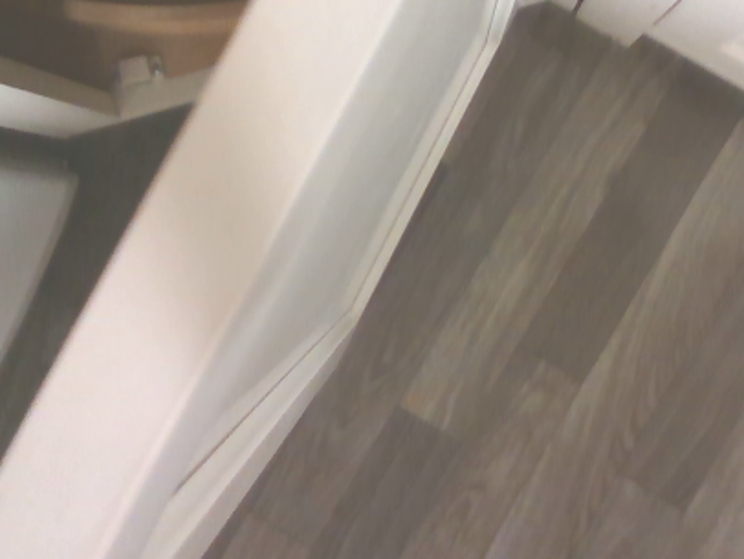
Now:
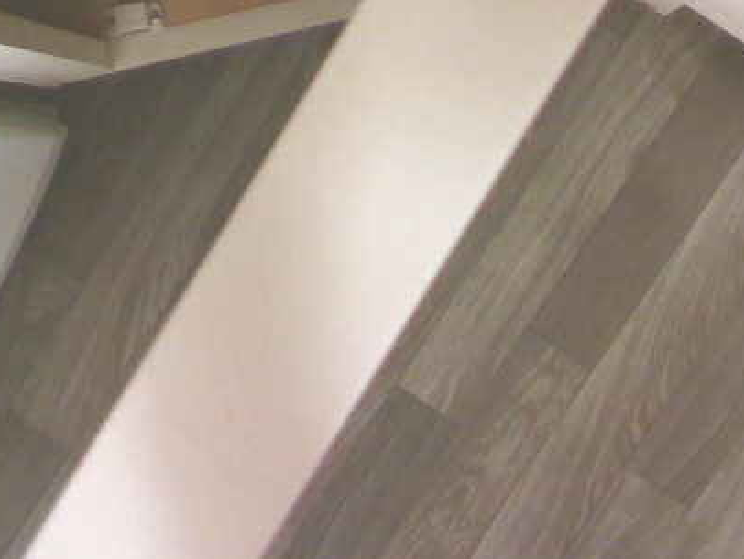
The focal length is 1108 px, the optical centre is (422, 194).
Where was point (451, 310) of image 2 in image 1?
[446, 332]
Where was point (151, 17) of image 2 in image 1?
[152, 69]
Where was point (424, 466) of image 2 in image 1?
[428, 483]
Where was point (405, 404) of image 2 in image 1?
[407, 423]
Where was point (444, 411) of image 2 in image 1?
[444, 428]
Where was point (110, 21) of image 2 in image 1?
[115, 75]
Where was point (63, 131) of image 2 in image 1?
[74, 179]
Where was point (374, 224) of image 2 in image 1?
[306, 45]
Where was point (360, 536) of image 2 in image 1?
[370, 555]
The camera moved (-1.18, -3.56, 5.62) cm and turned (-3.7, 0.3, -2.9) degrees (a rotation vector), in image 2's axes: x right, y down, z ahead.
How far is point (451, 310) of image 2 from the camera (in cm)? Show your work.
In image 1: (446, 332)
Lens distortion: small
Without the rotation = (446, 332) rotated by (3.7, -0.3, 2.9) degrees = (435, 261)
Parallax in y = 261 - 310 = -49 px
Pixels from centre = 261 - 194 = 67 px
Depth = (focal length · move down - pixels from centre · move ahead) / parallax = (1108 · (-3.56) - 67 · 5.62) / (-49) = (-3944.48 - 376.54) / (-49) = -4321.02 / (-49) = 88.2 cm
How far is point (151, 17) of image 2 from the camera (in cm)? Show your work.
In image 1: (152, 69)
Lens distortion: small
Without the rotation = (152, 69) rotated by (3.7, -0.3, 2.9) degrees = (152, -18)
Parallax in y = -18 - 17 = -35 px
Pixels from centre = -18 - 194 = -212 px
Depth = (focal length · move down - pixels from centre · move ahead) / parallax = (1108 · (-3.56) - (-212) · 5.62) / (-35) = (-3944.48 - (-1191.44)) / (-35) = -2753.04 / (-35) = 78.7 cm
